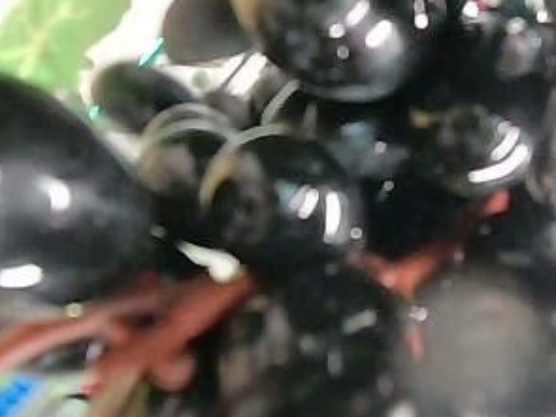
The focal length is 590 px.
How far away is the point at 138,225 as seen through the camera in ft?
0.230

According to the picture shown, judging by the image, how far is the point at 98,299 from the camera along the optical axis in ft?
0.230

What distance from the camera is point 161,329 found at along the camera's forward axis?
2.77 inches

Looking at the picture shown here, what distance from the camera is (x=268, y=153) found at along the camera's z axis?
0.071 m

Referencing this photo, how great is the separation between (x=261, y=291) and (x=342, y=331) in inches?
0.46

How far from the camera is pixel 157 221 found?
78 millimetres

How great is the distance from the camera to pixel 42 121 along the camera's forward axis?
6.3 cm

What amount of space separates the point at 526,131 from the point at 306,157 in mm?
28

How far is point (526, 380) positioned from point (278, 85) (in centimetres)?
5.5

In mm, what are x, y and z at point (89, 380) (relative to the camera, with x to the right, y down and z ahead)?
(-20, 19, 72)

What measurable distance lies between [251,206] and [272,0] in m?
0.025

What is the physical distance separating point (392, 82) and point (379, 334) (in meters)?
0.033

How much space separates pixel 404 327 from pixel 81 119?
41 millimetres

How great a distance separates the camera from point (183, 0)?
120 mm

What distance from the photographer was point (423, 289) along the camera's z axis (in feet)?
0.268

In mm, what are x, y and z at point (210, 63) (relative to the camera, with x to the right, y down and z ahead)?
(-14, -31, 131)

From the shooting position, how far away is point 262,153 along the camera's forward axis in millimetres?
72

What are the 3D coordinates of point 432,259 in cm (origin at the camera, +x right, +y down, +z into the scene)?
(2.2, 0.7, 8.3)
